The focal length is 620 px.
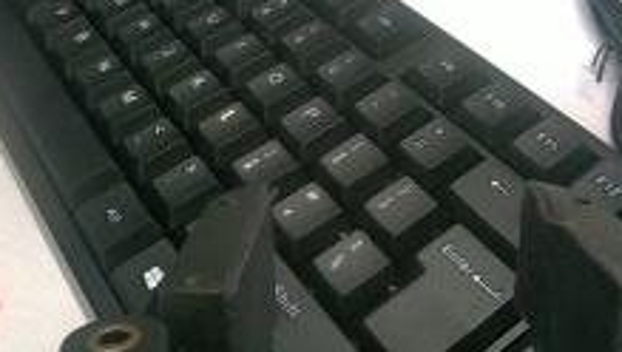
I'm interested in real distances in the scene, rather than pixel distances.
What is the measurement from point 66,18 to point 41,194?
0.242 ft

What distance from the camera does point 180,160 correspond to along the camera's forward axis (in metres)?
0.17

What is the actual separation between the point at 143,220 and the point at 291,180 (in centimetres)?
3.9

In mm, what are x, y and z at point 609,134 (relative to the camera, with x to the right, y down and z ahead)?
(91, -13, 185)

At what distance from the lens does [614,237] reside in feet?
0.26

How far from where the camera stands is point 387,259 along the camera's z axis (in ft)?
0.46

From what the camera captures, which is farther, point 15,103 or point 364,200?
point 15,103

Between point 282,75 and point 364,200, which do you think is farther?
point 282,75

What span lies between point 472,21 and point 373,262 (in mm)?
122

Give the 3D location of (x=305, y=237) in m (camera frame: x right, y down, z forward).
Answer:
(-0.001, 0.015, 0.147)

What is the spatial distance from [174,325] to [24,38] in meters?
0.18

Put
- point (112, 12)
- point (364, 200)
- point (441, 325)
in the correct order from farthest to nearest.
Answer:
point (112, 12), point (364, 200), point (441, 325)

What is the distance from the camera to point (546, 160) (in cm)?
15.1

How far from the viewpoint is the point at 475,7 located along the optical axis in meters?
0.23

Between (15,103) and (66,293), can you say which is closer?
(66,293)

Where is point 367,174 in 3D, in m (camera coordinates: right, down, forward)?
(0.015, 0.000, 0.156)

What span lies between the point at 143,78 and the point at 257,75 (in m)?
0.04

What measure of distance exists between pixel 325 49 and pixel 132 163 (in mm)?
66

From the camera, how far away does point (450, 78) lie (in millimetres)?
173

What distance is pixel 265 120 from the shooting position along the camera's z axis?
0.580 feet

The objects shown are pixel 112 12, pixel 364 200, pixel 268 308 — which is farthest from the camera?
pixel 112 12

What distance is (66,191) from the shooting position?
0.556ft

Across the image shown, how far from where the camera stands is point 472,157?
158 millimetres
